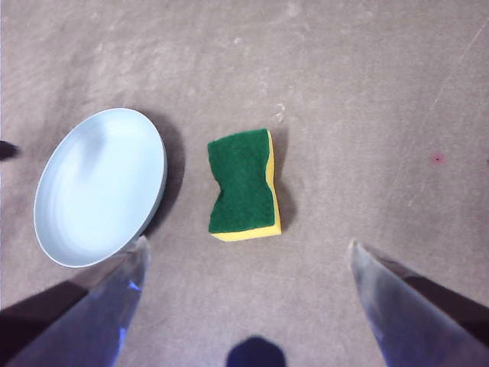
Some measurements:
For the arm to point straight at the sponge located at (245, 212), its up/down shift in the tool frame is 3 inches down.
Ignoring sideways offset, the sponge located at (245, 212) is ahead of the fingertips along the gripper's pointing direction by 7 inches.
